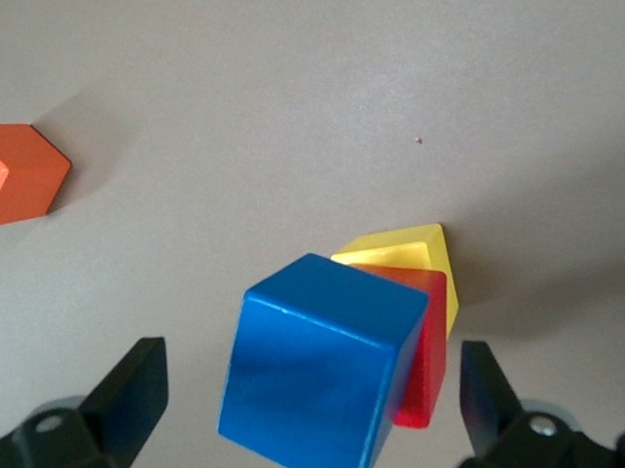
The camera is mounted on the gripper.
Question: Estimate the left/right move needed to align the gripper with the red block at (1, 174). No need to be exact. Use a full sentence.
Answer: Measured left/right from the fingertips, the red block at (1, 174) sits 21 centimeters left.

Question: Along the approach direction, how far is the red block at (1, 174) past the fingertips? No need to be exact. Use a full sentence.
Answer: For the fingertips to be even with the red block at (1, 174), the arm must advance 16 centimeters.

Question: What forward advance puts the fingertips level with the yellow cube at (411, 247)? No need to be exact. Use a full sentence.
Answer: Depth-wise, along the approach, the yellow cube at (411, 247) lies in front of the fingers by 7 centimeters.

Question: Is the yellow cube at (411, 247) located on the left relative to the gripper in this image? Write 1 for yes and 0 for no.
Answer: 0

